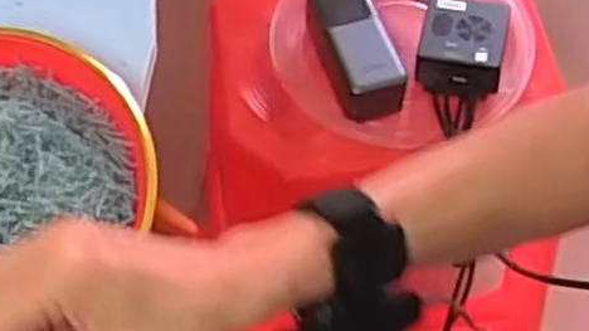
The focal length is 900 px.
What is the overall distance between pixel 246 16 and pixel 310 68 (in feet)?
0.347

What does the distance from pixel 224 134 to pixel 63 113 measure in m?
0.296

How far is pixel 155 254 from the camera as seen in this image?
0.379m

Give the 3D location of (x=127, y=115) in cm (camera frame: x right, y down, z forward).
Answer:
(-9.5, -2.9, 51.3)

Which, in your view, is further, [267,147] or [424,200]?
[267,147]

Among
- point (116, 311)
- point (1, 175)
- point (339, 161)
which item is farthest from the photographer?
point (339, 161)

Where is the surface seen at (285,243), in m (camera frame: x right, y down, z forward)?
(-0.004, 0.033, 0.390)

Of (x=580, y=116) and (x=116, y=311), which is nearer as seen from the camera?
(x=116, y=311)

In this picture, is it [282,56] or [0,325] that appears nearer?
[0,325]

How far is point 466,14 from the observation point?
80.1 cm

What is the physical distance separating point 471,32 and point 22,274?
1.742 feet

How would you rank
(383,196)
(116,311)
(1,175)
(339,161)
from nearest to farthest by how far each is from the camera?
(116,311) < (383,196) < (1,175) < (339,161)

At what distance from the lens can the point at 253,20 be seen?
0.896 meters

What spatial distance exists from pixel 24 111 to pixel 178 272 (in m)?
0.189

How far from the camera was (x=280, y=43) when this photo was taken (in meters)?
0.872

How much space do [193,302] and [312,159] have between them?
440 mm

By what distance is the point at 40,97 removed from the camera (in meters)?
0.520

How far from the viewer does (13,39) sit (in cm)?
52.7

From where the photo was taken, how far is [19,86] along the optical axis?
52.6cm

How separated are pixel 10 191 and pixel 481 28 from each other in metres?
0.462

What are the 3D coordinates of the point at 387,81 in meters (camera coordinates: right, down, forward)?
(0.079, -0.072, 0.774)

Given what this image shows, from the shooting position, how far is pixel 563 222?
42.9 centimetres

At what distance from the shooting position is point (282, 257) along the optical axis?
1.260 feet
